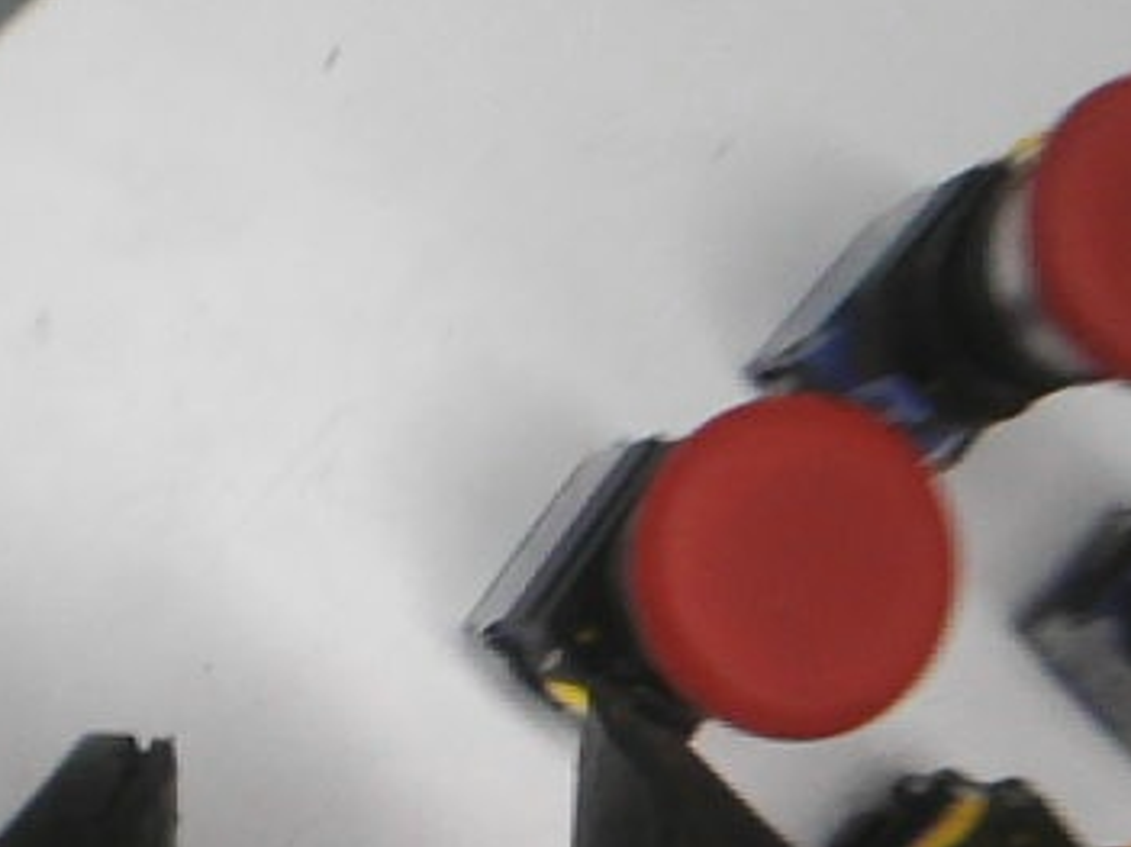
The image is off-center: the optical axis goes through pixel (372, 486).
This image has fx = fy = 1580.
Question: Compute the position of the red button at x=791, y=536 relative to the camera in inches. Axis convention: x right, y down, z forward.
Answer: 1.8, 0.2, 6.9

